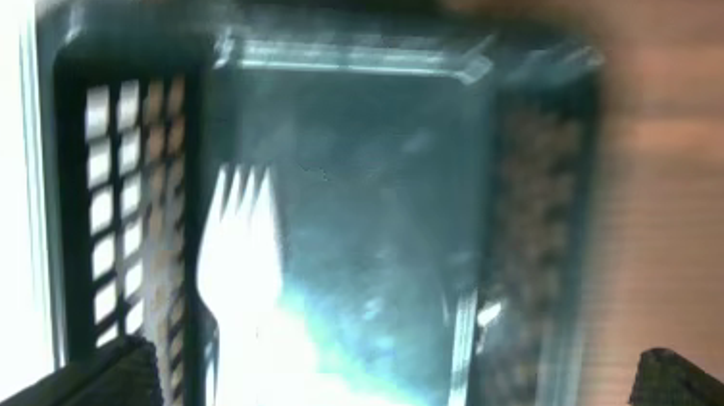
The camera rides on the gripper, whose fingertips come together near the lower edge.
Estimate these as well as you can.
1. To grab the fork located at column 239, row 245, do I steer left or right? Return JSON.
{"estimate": "left"}
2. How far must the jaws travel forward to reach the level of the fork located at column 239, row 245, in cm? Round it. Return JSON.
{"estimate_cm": 12}
